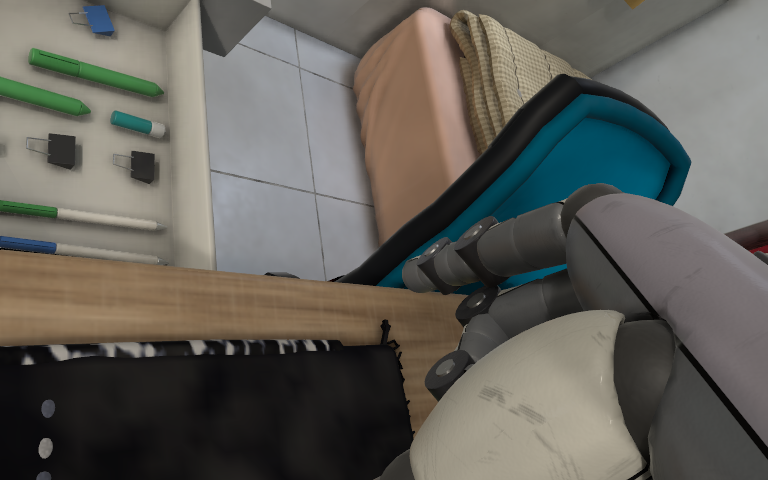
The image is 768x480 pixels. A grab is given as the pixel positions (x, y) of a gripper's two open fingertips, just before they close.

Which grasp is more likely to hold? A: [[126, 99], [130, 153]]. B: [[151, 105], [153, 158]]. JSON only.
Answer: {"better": "A", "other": "blocked"}

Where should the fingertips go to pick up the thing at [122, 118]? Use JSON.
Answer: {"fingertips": [[135, 143], [136, 112]]}

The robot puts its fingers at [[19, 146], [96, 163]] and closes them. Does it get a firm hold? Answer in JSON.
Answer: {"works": true}

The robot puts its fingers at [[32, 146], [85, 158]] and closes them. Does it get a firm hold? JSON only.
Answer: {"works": true}

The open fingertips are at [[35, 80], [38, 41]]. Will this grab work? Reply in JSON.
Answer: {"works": false, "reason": "off_balance"}

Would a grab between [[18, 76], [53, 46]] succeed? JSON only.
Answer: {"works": false, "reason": "off_balance"}

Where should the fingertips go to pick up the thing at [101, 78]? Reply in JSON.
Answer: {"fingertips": [[98, 63], [99, 95]]}

